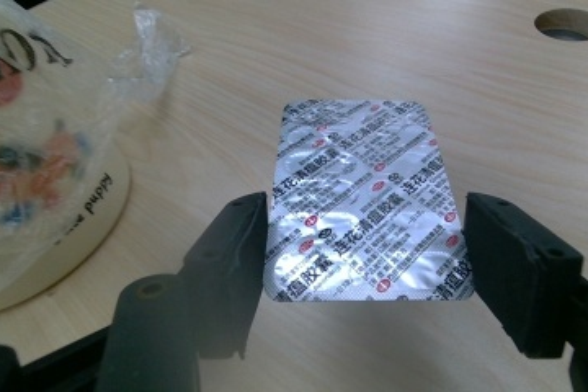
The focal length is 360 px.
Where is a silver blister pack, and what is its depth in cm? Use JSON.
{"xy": [366, 240], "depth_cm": 8.7}
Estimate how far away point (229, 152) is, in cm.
23.4
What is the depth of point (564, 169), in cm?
19.4
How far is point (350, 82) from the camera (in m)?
0.264
